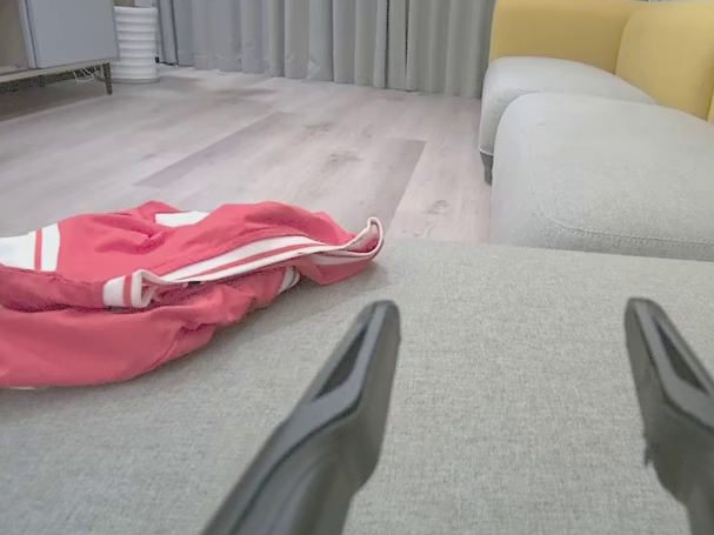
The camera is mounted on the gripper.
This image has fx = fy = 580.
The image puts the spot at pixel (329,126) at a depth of 256.5 cm.
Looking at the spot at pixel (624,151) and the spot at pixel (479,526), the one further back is the spot at pixel (624,151).
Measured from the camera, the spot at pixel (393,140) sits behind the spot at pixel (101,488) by 216.5 cm.
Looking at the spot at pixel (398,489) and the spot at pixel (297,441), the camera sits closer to the spot at pixel (297,441).
